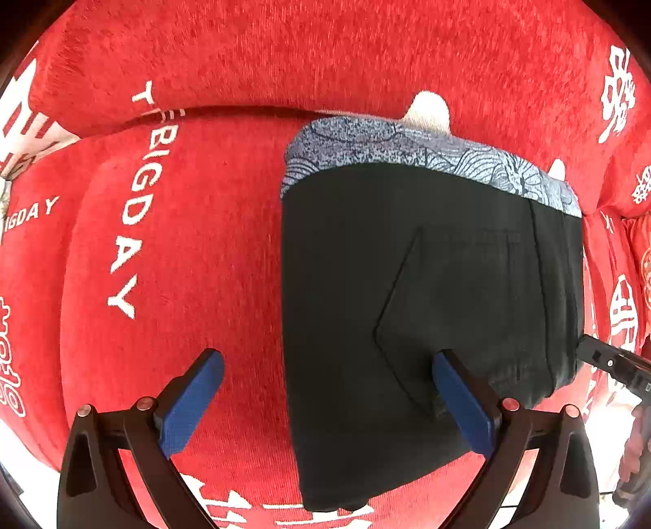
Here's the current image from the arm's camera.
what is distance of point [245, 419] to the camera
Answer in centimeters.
15.3 centimeters.
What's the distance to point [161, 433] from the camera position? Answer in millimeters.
55 millimeters.
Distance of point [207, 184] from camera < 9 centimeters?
No.
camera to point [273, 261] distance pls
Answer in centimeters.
18.5 centimeters.
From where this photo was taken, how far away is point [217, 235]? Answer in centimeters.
18.4 centimeters.
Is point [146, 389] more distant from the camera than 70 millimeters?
Yes.
